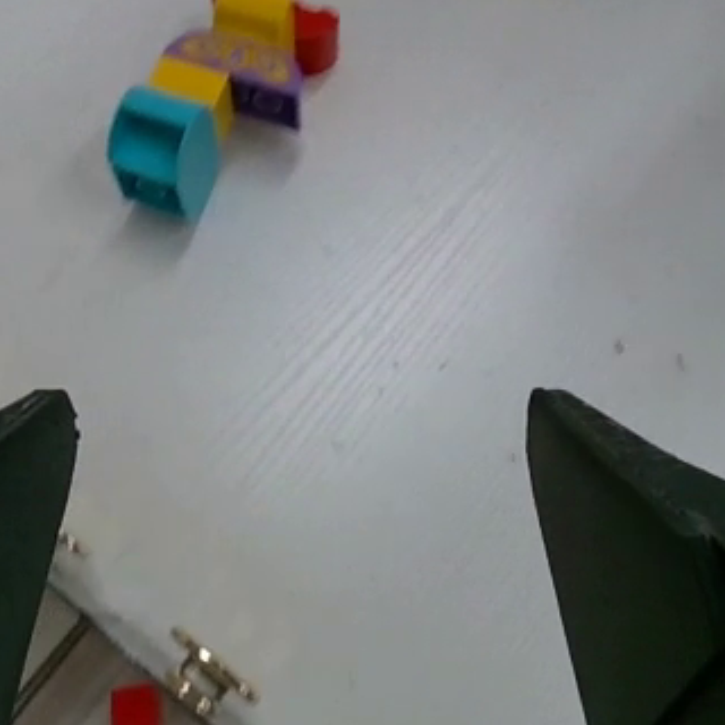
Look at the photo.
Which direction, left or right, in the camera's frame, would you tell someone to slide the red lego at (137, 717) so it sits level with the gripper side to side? Right
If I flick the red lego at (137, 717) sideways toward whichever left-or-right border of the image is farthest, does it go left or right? Right
